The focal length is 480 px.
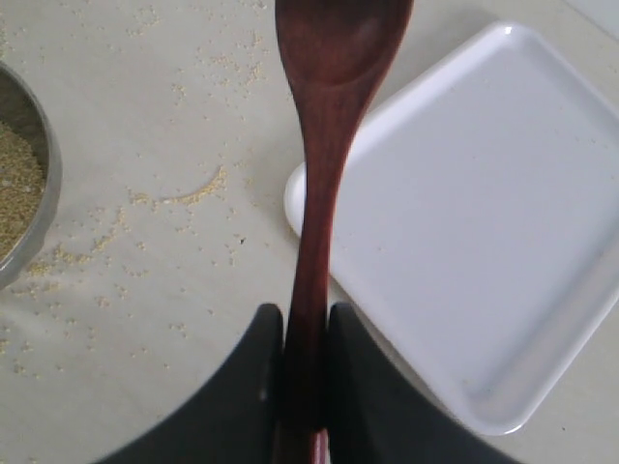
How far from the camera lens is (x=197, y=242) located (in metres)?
0.280

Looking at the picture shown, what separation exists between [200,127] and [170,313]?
0.388ft

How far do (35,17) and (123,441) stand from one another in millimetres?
260

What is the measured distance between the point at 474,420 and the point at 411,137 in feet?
0.601

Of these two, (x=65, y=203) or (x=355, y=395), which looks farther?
(x=65, y=203)

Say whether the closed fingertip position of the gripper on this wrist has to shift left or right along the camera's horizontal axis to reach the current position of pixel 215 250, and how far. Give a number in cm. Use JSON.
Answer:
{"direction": "left", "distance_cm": 5.4}

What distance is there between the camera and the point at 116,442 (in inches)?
9.35

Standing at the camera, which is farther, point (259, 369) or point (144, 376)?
point (144, 376)

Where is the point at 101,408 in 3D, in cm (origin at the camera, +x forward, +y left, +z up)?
(24.1, 10.3, -9.8)

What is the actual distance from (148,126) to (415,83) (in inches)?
7.35

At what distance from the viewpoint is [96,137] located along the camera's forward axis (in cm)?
28.8

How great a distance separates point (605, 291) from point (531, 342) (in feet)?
0.219

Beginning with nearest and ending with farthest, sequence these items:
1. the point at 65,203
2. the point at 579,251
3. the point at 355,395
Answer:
the point at 355,395
the point at 65,203
the point at 579,251

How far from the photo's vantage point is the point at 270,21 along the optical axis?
0.345 metres

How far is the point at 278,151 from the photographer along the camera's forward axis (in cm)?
31.1

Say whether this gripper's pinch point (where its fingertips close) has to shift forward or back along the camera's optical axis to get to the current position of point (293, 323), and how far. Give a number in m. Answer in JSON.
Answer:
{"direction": "back", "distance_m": 0.020}

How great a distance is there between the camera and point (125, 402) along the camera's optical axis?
0.801ft

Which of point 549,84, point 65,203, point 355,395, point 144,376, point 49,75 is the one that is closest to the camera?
point 355,395

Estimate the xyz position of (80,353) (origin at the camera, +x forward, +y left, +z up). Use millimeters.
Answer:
(247, 116, -72)

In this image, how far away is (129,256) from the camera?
0.882 feet

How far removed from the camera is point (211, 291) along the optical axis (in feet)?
0.892

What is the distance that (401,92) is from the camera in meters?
0.340

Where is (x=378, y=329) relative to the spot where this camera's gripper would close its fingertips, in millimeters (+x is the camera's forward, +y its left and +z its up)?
(161, -43, -36)

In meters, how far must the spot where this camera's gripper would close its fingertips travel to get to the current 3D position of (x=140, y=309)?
0.168

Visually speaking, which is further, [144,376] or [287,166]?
[287,166]

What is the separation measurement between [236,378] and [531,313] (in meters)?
0.277

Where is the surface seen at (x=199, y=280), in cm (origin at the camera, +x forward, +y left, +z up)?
(27.3, 6.1, -3.8)
